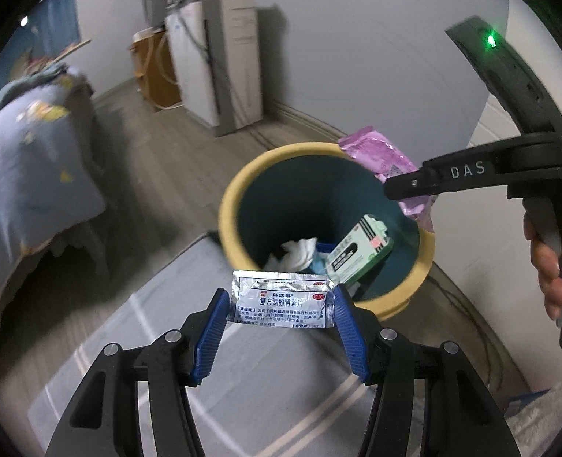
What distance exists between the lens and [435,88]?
367mm

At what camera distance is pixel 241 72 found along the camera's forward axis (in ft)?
2.254

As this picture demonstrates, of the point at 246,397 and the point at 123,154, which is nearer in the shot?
the point at 246,397

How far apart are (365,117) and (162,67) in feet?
3.749

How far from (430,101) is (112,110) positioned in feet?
6.944

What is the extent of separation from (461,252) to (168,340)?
57.0 centimetres

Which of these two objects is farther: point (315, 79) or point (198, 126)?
point (198, 126)

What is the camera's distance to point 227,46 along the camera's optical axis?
0.573 m

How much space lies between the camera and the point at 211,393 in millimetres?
166

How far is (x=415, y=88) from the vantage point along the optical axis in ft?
1.345

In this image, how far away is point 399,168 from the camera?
18.1 cm

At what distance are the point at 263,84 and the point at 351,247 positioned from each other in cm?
84.8

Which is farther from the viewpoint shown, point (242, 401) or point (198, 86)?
point (198, 86)

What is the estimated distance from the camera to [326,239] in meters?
0.461

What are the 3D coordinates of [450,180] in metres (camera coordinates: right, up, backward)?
(0.080, 0.024, -0.083)

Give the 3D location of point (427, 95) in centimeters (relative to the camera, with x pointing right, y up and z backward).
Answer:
(35.9, 33.1, -39.6)

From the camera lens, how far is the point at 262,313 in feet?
0.385
